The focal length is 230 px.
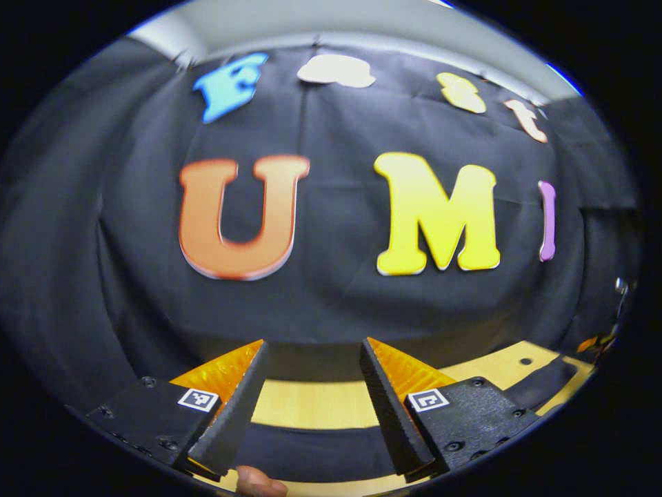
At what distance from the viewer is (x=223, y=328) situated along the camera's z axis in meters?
0.433

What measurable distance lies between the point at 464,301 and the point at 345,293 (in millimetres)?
307

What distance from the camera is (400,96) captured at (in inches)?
18.73

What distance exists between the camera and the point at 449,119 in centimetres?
48.9

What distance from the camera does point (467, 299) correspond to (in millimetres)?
464

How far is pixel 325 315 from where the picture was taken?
1.471 ft

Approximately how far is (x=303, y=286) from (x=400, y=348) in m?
0.295

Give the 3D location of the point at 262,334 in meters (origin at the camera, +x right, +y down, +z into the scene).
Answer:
(-0.151, 0.216, 0.438)

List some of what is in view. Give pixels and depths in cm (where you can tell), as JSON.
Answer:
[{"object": "table", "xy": [309, 404], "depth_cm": 36.9}, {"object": "jeans", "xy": [309, 449]}]

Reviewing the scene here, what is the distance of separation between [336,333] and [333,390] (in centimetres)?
18.0

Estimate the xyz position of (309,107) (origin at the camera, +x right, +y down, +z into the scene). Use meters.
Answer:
(-0.050, -0.412, 0.457)

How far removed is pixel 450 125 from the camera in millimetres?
488

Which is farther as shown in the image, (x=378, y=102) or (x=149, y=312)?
(x=378, y=102)

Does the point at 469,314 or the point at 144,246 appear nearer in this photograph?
the point at 144,246

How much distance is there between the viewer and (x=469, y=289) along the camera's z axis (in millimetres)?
465

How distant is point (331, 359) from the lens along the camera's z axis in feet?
1.508

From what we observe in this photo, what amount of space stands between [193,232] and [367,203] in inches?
15.80
